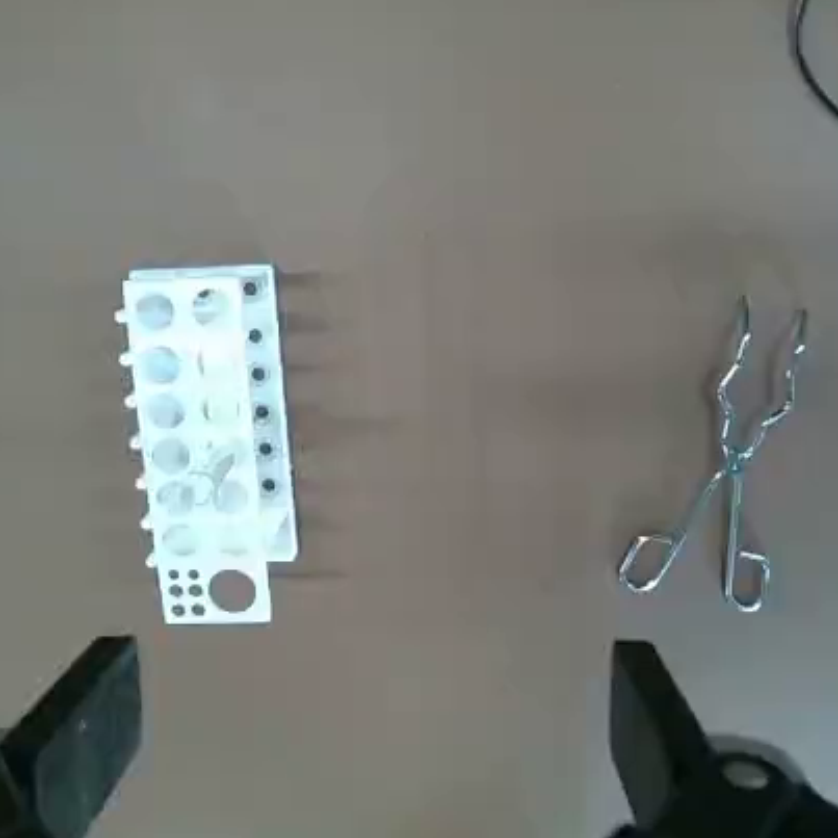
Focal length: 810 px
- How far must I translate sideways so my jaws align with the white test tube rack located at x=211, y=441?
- For the white test tube rack located at x=211, y=441: 12.7 cm left.
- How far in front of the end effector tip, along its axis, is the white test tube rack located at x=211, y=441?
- Roughly 33.5 cm ahead of the tips.
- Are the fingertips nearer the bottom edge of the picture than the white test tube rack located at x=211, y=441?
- Yes.
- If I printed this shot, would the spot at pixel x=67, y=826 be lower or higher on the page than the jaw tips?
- The spot at pixel x=67, y=826 is lower in the shot.
